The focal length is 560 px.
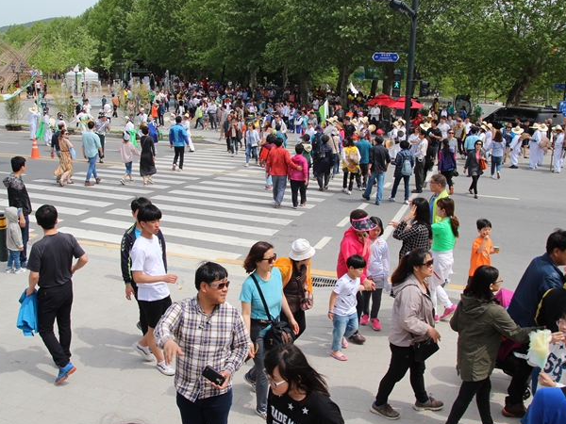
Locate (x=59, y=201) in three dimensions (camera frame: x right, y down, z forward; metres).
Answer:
(-5.79, -0.28, 14.30)

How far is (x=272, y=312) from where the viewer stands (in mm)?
4863

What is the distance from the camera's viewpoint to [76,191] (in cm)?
1551

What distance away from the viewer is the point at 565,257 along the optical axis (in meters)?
5.13

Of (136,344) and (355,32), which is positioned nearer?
(136,344)

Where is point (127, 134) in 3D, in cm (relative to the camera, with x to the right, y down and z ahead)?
(-466, -233, 1660)

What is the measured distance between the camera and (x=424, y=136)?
16611mm

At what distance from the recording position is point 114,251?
10.6m

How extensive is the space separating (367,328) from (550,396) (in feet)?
13.8

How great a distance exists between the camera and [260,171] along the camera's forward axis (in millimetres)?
19870

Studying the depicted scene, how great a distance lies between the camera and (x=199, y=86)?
51.8 metres

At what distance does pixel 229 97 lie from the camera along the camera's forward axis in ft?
136

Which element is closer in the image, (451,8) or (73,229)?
(73,229)

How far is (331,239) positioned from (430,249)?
14.5 ft

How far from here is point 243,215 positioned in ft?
44.2

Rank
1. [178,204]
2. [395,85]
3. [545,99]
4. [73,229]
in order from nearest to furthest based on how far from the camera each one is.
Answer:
[73,229]
[178,204]
[395,85]
[545,99]

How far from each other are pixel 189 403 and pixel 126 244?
249 cm

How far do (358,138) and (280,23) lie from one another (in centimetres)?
2417

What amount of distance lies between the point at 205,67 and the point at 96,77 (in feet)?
38.1

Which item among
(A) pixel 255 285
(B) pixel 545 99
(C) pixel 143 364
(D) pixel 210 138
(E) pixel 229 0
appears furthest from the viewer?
(B) pixel 545 99

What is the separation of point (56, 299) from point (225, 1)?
136ft

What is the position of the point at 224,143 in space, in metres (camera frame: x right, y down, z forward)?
(-3.07, -3.55, 28.96)

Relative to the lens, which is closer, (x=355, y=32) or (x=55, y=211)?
(x=55, y=211)
